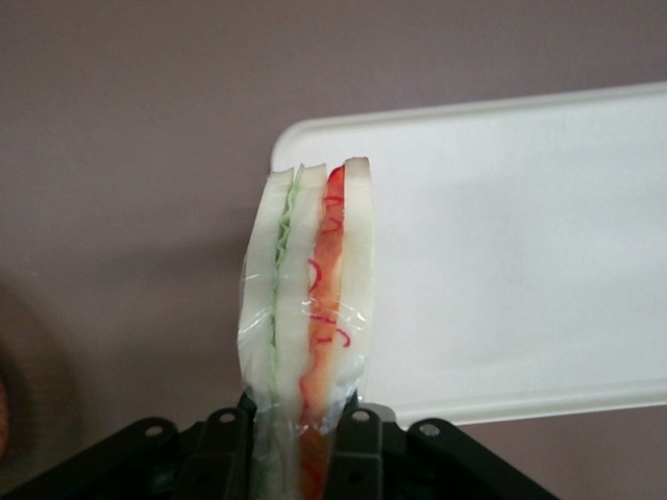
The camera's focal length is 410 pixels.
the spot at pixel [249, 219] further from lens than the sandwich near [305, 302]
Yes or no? yes
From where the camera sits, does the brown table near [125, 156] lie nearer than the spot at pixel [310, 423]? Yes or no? no
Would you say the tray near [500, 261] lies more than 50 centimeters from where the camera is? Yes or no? no
